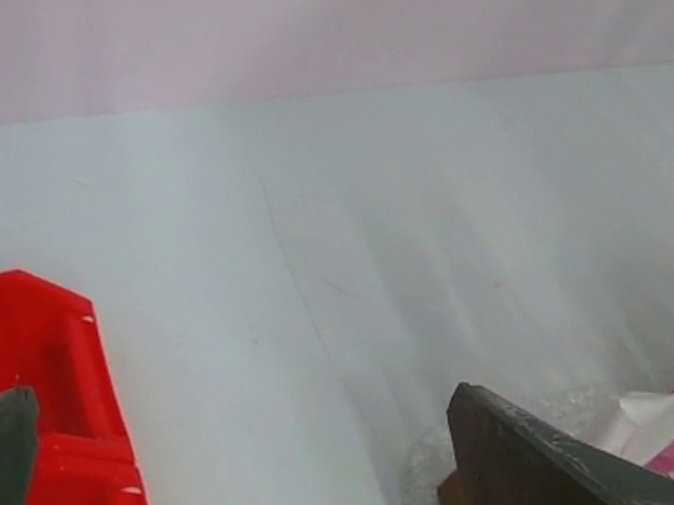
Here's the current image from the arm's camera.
> Depth of the spot at (357, 413) from the viewer? I need it in cm.
47.9 centimeters
> Compare the spot at (87, 84) with the spot at (477, 17): which one is closer to the camera?
The spot at (87, 84)
> How far from the camera would you say the spot at (310, 129) is? I need it in cm.
64.2 centimeters
> what's the gap in depth from the spot at (359, 337) to the spot at (508, 210)
I need it in cm.
11.0 centimeters
> Now find how far the spot at (616, 196) is from the spot at (87, 84). I need it in cm.
46.9 centimeters
> What depth would a depth sensor at the camera report for the spot at (616, 196)? I need it in cm.
66.5 centimeters
